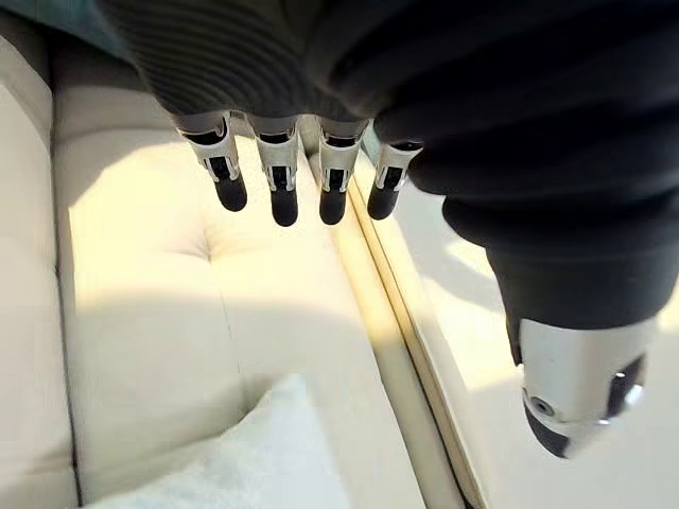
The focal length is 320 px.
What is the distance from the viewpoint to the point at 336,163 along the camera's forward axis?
0.496ft

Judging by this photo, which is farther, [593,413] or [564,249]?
[593,413]

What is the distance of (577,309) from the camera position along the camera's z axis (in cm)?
8.5

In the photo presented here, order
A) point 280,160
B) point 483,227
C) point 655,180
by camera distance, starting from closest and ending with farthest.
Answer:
point 655,180 < point 483,227 < point 280,160

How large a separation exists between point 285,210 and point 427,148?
0.423 ft

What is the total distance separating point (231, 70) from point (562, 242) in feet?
0.261

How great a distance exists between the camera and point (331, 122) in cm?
10.6

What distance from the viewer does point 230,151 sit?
0.135 m

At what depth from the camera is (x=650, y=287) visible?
2.88 inches

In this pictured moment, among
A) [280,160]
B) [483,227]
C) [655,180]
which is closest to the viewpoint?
[655,180]

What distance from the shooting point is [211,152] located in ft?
0.416

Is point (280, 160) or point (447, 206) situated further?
point (280, 160)

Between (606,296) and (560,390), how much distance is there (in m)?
0.049

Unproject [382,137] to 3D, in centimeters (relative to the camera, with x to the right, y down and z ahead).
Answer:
(0.8, -2.9, 7.3)

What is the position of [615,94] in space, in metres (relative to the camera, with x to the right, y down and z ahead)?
(0.038, -0.024, 0.045)

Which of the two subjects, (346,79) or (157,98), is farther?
(157,98)

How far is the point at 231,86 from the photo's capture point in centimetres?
7.6

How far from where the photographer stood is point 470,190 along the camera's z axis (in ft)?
0.226

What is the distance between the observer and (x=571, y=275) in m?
0.077

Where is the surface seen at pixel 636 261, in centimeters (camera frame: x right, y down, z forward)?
(6.1, -0.1, 6.8)

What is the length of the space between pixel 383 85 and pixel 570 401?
11.8cm

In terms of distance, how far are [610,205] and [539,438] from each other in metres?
0.101

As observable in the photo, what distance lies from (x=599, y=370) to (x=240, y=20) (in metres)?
0.129
